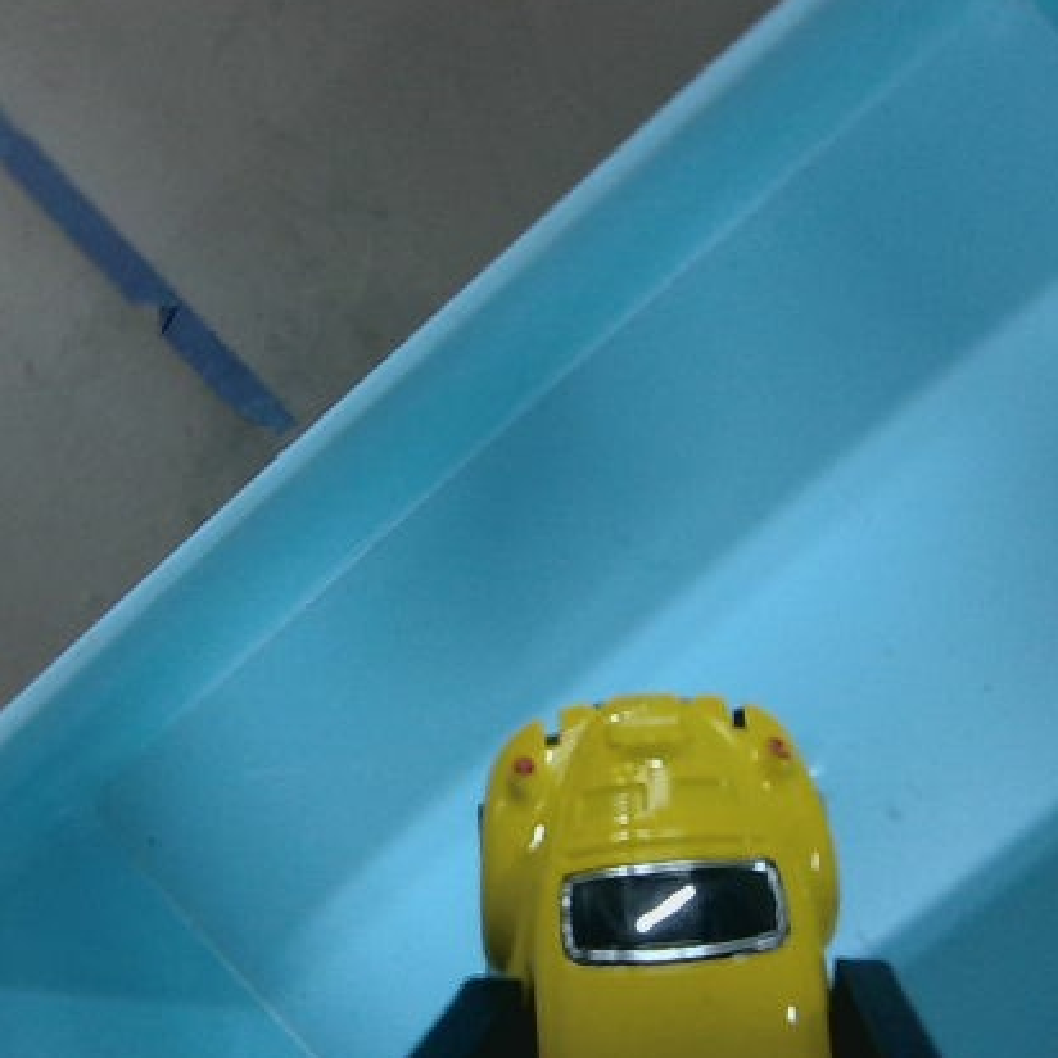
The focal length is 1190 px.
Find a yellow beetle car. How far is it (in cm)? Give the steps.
Position in the image: (656, 833)
Endpoints: (489, 958), (823, 955)
Size in pixels = sqrt((823 - 489)^2 + (958 - 955)^2) = 334 px
Physical size ≈ 4.5 cm
Depth = focal length * physical size / size in pixels = 1190 * 4.5 / 334 = 16.0 cm
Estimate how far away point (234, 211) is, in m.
0.288
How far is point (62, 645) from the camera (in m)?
0.304
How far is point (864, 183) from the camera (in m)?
0.274
